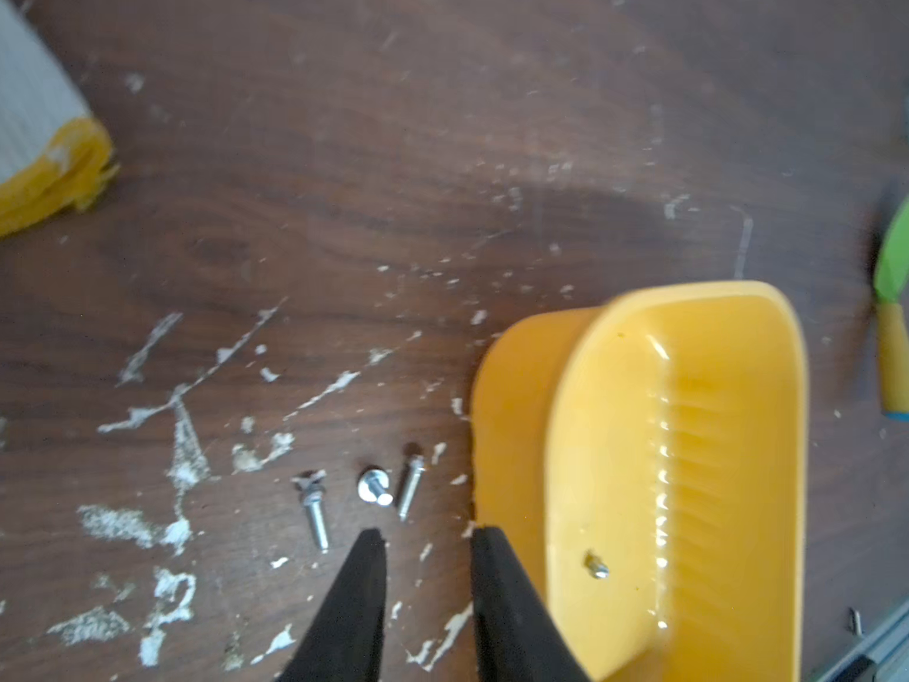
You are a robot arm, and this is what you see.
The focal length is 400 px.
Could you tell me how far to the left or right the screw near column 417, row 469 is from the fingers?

0.3 cm left

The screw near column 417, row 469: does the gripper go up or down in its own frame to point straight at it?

down

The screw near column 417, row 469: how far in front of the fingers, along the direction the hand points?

about 6.2 cm

